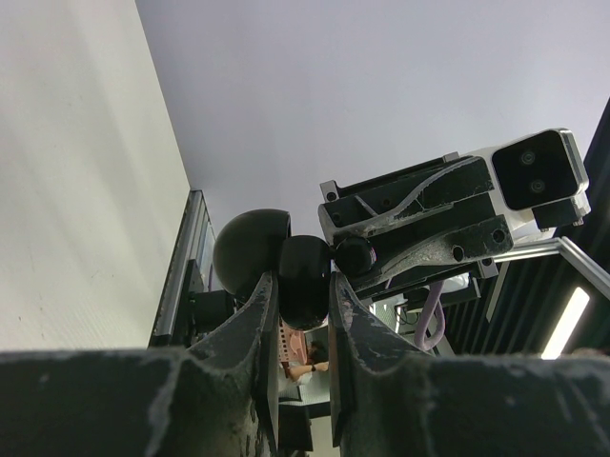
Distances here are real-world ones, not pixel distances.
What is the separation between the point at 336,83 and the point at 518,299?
2.820 meters

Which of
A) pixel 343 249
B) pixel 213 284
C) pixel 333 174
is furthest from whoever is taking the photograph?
pixel 333 174

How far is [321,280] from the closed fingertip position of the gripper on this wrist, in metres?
0.019

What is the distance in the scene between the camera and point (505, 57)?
2.316ft

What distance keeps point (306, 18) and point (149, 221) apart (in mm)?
429

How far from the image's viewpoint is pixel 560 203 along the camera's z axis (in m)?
0.218

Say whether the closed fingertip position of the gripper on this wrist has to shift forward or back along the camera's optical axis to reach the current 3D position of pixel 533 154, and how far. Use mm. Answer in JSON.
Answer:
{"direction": "forward", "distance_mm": 71}

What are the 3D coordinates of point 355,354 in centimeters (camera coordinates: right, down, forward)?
(0.9, 2.4, 7.0)

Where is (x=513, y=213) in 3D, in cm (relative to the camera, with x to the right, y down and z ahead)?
(12.8, -0.9, 23.4)

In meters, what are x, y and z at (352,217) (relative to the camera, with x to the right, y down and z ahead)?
(0.023, -0.006, 0.212)

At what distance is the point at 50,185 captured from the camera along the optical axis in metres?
0.276

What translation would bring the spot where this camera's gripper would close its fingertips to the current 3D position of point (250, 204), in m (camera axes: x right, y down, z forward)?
(-0.132, -0.071, 0.677)

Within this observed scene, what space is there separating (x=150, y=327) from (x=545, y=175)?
0.416 meters

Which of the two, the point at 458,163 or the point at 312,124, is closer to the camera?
the point at 458,163

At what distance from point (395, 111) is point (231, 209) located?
0.406 metres

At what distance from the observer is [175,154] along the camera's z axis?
2.103 ft

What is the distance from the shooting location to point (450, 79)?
717 mm

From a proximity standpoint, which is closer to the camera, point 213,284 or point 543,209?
point 543,209

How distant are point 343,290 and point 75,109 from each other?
1.072 ft

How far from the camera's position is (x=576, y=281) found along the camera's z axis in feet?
7.640

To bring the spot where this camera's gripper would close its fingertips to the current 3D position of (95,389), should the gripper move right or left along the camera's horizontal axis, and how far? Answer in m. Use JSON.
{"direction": "left", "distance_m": 0.016}

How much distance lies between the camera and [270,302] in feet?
0.352

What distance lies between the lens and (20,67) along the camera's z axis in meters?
0.260

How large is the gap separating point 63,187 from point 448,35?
0.665m

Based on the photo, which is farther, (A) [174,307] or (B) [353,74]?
(B) [353,74]

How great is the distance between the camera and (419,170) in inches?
8.80

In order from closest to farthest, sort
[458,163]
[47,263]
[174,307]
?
1. [458,163]
2. [47,263]
3. [174,307]
